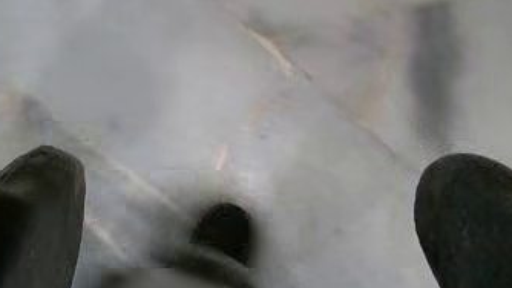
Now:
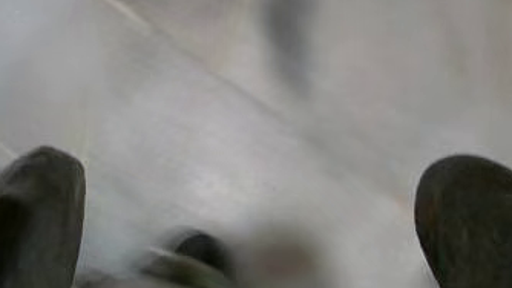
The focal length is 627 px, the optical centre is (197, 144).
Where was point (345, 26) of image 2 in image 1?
[492, 89]
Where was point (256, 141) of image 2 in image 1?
[392, 197]
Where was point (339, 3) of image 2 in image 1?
[488, 64]
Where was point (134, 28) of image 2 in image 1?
[275, 67]
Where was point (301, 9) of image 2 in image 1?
[448, 67]
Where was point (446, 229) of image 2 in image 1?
on the gripper
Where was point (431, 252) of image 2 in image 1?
on the gripper
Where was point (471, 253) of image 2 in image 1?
on the gripper
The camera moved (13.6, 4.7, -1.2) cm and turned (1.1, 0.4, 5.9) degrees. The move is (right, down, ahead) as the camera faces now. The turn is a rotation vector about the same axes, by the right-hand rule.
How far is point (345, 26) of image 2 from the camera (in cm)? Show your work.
In image 1: (492, 89)
Lens distortion: small
Without the rotation = (492, 89) rotated by (-1.1, -0.4, -5.9) degrees = (480, 72)
Shift in x = 480 - 345 = 135 px
Pixels from centre = 480 - 197 = 283 px
Depth = (focal length * move right - pixels from centre * move ahead) / shift = (627 * 13.6 - 283 * (-1.2)) / 135 = (8527.2 - (-339.6)) / 135 = 8866.8 / 135 = 65.7 cm
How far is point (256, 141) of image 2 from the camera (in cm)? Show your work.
In image 1: (392, 197)
Lens distortion: small
Without the rotation = (392, 197) rotated by (-1.1, -0.4, -5.9) degrees = (393, 189)
Shift in x = 393 - 256 = 137 px
Pixels from centre = 393 - 197 = 196 px
Depth = (focal length * move right - pixels from centre * move ahead) / shift = (627 * 13.6 - 196 * (-1.2)) / 137 = (8527.2 - (-235.2)) / 137 = 8762.4 / 137 = 64.0 cm
